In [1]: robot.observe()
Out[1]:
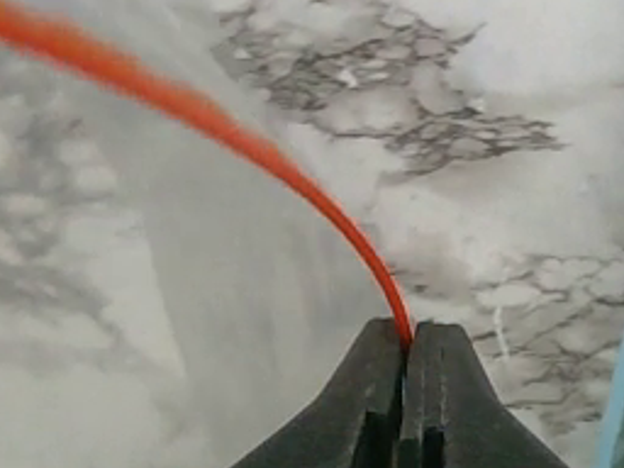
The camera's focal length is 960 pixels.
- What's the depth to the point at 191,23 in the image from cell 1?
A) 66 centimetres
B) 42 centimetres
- B
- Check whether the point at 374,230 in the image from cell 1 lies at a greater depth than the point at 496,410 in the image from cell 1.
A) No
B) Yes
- B
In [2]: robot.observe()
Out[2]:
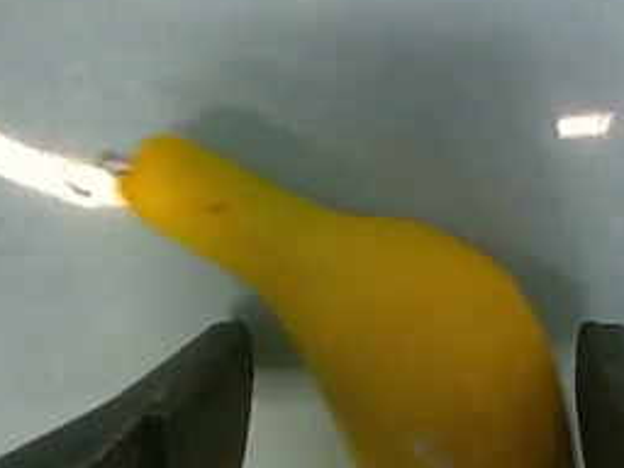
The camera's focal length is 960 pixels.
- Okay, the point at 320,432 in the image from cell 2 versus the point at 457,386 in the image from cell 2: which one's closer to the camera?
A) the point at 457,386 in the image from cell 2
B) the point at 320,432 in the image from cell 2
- A
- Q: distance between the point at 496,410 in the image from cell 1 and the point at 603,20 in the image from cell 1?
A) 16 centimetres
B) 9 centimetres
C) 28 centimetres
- C
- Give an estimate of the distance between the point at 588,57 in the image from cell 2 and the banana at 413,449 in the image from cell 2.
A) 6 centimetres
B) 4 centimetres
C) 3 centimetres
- A
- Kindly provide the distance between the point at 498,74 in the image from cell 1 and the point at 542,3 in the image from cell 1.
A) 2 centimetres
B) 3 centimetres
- B
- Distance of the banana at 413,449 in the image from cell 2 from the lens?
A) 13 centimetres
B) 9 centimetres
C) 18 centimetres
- A
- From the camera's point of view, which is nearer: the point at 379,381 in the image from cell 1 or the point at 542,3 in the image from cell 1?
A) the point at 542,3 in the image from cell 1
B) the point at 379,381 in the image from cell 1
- B
